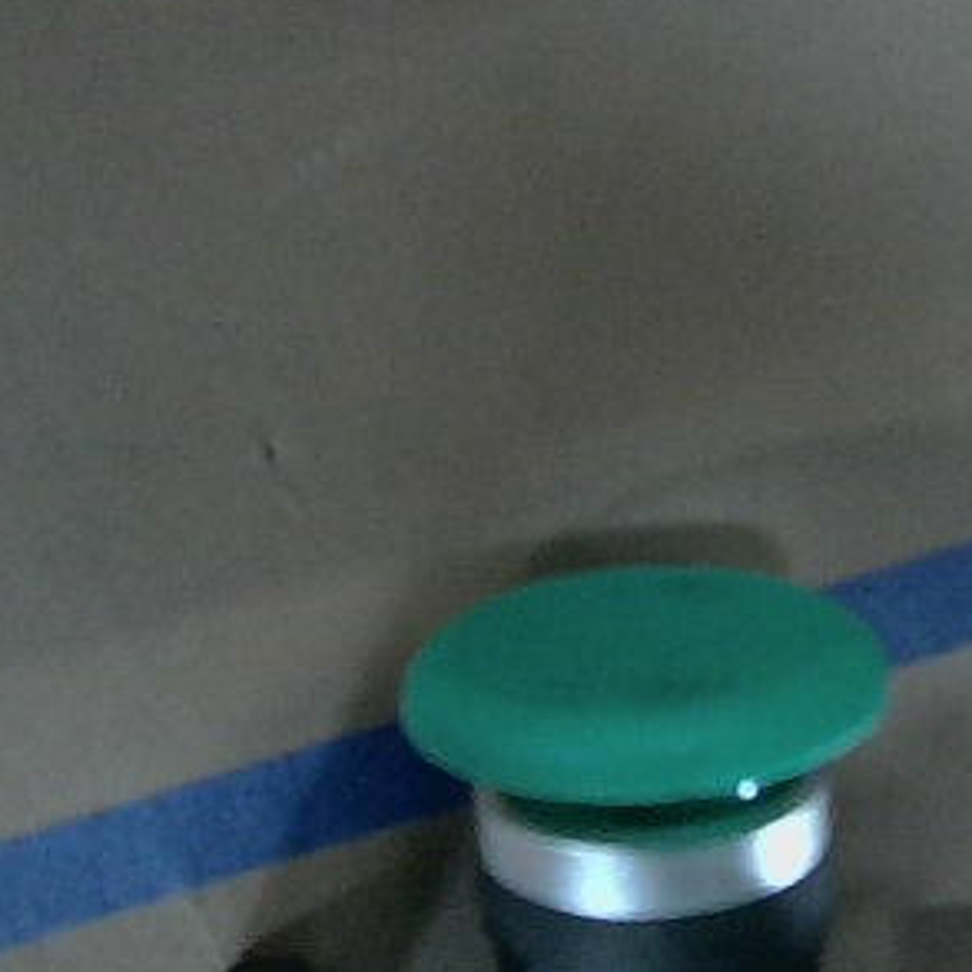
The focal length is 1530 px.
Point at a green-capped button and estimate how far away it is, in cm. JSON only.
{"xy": [638, 685], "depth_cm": 11.6}
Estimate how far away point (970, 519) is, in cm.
14.7
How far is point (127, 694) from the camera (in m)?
0.139
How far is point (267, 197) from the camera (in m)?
0.133
